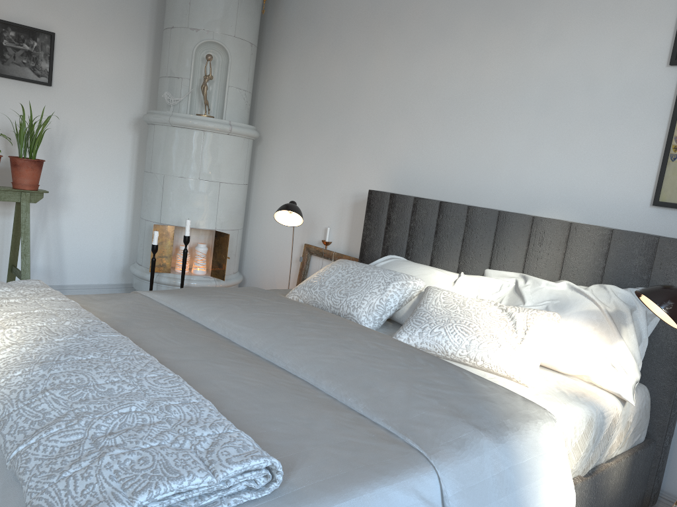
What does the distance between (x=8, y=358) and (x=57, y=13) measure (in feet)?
10.3

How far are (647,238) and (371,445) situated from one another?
57.3 inches

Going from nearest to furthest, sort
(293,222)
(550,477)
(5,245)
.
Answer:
(550,477), (293,222), (5,245)

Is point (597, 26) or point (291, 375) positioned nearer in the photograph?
point (291, 375)

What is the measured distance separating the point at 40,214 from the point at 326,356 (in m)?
3.01

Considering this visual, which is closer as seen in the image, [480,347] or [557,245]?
[480,347]

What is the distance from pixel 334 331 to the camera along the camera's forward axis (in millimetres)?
1862

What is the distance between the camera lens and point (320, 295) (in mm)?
2392

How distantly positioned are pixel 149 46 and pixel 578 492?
3.84 metres

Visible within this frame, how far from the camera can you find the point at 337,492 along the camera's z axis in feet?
3.60

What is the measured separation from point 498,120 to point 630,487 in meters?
1.67

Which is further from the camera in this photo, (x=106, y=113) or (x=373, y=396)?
(x=106, y=113)

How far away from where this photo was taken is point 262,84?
4237 mm

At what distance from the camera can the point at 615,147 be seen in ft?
7.84

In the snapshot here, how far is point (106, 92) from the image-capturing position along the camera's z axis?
13.1ft

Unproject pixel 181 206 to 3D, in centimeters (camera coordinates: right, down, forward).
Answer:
(-101, -37, 378)

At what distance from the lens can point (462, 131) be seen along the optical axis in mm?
2947

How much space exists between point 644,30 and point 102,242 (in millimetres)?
3533

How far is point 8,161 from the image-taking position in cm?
369

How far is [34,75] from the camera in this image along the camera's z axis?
3677mm

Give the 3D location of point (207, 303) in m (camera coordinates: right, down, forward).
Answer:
(-0.46, 0.14, 2.08)

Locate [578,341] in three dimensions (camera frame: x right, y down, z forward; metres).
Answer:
(0.82, 0.27, 2.01)

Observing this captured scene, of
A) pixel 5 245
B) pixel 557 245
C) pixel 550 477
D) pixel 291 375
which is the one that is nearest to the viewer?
pixel 550 477
